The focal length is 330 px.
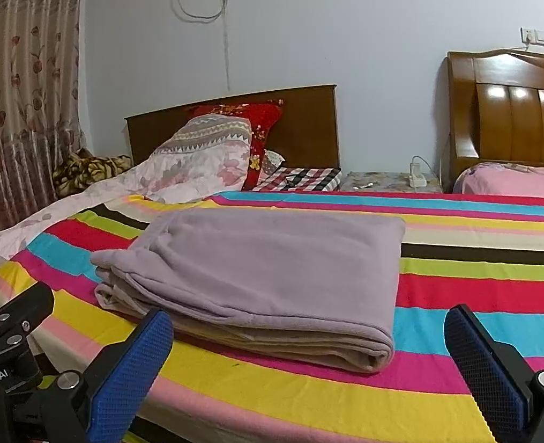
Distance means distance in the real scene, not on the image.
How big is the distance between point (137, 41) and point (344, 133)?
1603mm

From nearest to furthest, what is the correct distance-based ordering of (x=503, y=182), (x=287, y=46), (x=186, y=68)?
(x=503, y=182)
(x=287, y=46)
(x=186, y=68)

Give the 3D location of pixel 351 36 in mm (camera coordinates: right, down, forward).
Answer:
(395, -974, 1522)

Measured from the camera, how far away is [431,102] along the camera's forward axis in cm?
149.1

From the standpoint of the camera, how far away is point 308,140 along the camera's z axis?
177.0 centimetres

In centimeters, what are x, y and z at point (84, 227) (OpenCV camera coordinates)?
(-38.1, 1.2, 59.6)

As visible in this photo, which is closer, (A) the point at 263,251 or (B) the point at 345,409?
(B) the point at 345,409

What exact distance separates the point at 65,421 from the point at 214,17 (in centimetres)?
214.6

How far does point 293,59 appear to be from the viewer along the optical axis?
65.87 inches

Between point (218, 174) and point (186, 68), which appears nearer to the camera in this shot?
point (218, 174)

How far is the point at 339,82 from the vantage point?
163.0cm

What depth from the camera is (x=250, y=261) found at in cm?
32.0

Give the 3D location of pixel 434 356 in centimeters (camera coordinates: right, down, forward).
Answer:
(12.2, 10.5, 21.9)

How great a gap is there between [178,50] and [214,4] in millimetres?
383

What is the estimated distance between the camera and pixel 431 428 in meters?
0.159

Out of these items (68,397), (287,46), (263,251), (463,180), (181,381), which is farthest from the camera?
(287,46)

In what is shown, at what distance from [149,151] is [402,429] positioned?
230.0 cm

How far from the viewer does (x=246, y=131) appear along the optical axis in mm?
1503

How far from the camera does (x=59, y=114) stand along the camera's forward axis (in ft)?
6.623

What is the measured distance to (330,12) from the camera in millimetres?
1511

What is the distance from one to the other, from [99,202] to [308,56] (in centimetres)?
128.4

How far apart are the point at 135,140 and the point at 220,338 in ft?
7.432

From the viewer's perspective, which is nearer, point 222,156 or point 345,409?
point 345,409
